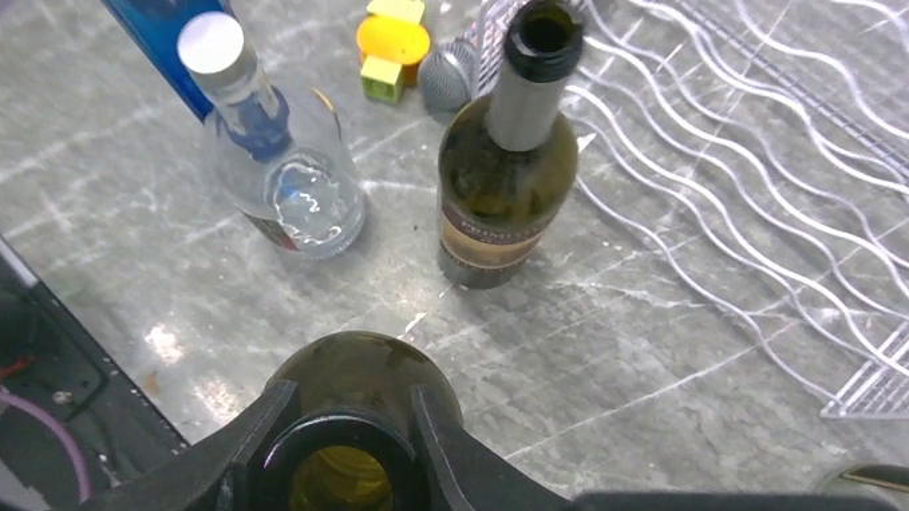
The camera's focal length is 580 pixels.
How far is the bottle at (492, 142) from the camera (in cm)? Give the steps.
Real size ≈ 6.7 cm
Edge pixels: (442, 140), (575, 147)
Size in the image = √((575 − 442)² + (147 − 140)²) = 133 px
Depth = focal length × real size / size in the image = 580 × 6.7 / 133 = 29.2 cm
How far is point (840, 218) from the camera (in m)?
0.461
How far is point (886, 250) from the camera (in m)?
0.450
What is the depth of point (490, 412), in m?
0.468
